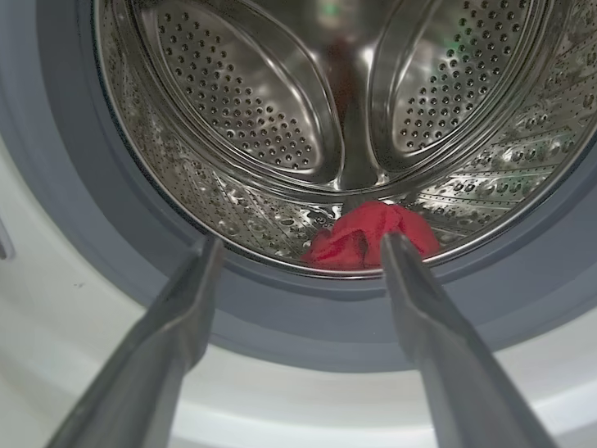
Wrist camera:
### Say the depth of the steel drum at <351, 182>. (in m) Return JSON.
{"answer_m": 0.618}

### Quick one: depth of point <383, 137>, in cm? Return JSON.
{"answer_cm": 57.7}

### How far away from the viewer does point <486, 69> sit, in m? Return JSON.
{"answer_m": 0.528}

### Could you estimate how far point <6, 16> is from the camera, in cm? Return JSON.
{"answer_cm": 15.7}

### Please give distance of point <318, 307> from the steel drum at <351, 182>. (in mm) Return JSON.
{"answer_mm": 357}

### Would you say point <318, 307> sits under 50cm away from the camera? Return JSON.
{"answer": true}

